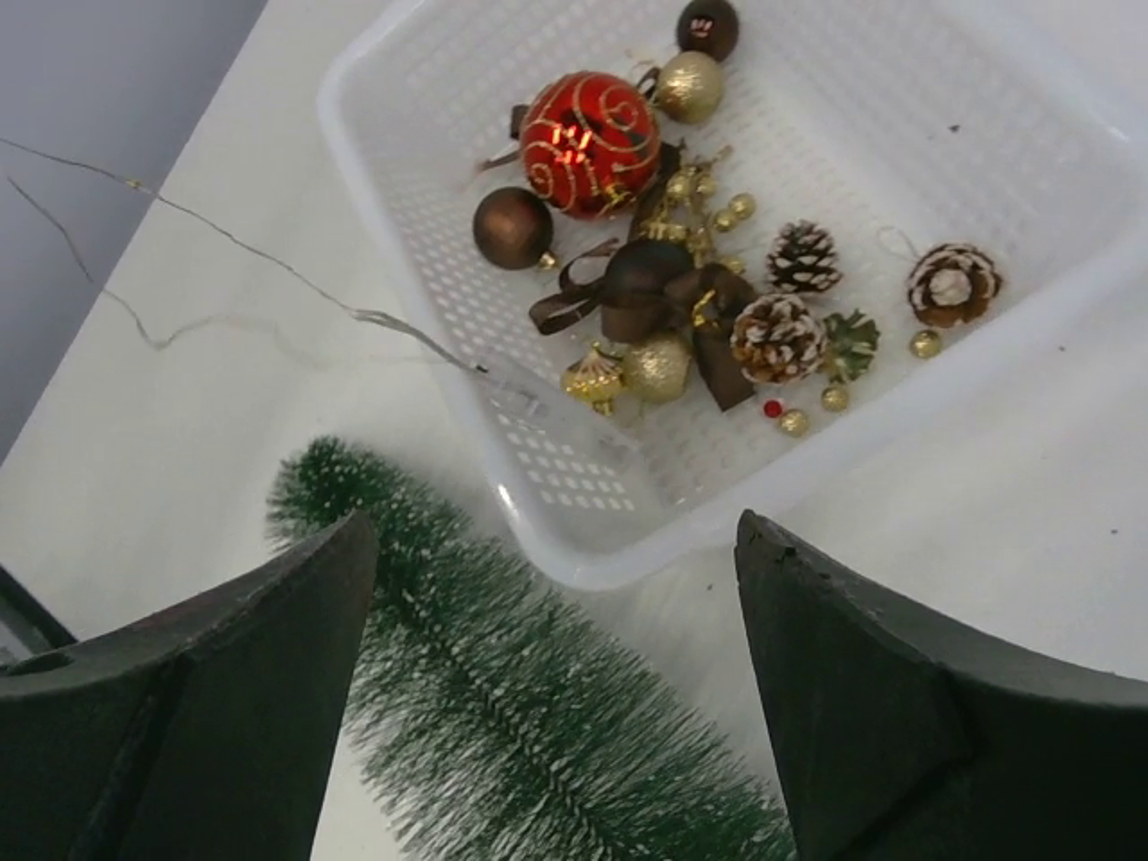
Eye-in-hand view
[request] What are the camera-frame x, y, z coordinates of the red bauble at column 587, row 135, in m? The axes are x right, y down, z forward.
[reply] (0.007, -0.152, 0.354)
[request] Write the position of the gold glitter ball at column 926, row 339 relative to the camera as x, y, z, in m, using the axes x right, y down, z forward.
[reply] (0.164, -0.045, 0.324)
